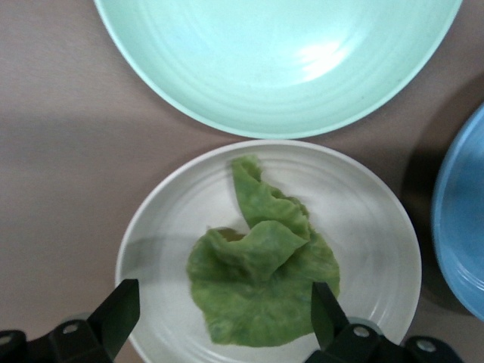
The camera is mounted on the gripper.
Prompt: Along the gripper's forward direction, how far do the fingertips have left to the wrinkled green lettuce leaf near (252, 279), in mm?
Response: 33 millimeters

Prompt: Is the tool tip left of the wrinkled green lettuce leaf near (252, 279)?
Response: yes

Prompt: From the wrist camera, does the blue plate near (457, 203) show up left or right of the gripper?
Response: right

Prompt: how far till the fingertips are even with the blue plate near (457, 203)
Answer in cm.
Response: 3 centimeters

